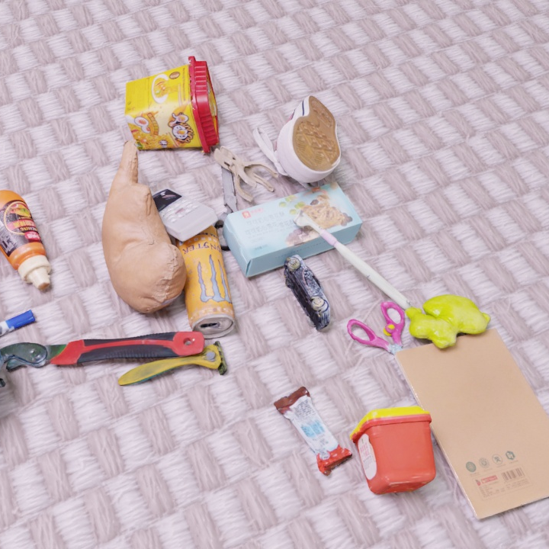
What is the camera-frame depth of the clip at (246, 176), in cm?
100.7
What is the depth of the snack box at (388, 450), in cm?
76.2
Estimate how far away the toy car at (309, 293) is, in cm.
89.3
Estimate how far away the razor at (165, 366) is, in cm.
84.9
